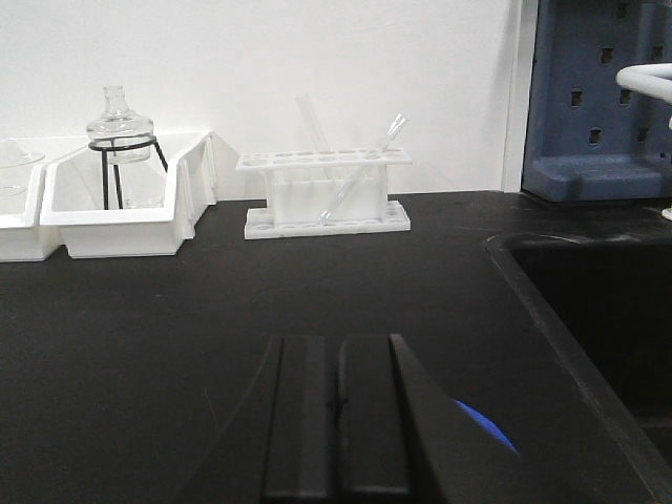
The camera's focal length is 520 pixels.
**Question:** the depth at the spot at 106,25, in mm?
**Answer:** The camera is 738 mm from the spot at 106,25.

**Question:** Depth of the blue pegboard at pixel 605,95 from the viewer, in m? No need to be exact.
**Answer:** 0.76 m.

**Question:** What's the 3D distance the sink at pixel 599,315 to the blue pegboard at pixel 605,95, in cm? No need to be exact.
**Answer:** Straight line: 32 cm.

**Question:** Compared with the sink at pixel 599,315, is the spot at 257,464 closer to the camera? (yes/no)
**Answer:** Yes.

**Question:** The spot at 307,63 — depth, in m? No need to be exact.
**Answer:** Maybe 0.77 m.

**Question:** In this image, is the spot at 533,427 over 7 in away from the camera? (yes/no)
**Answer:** Yes.

